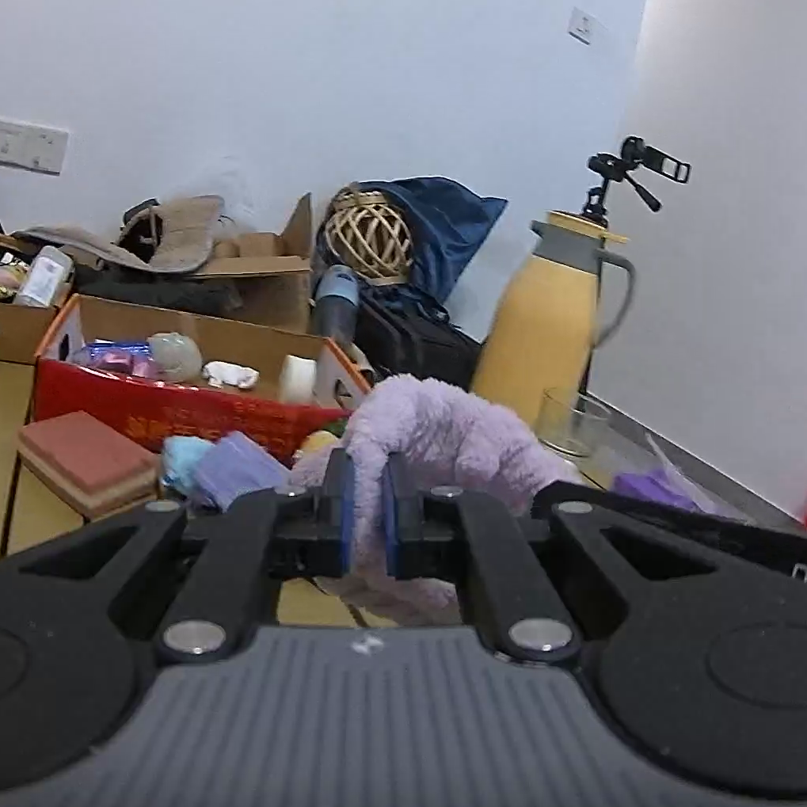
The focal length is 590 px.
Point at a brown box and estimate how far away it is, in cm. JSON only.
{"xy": [274, 282], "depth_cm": 89.4}
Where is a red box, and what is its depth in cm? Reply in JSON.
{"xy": [150, 411], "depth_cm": 48.1}
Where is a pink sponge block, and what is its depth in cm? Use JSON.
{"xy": [76, 454], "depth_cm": 39.6}
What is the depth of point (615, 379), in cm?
248.1
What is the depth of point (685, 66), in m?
2.305
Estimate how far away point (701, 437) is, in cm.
210.6
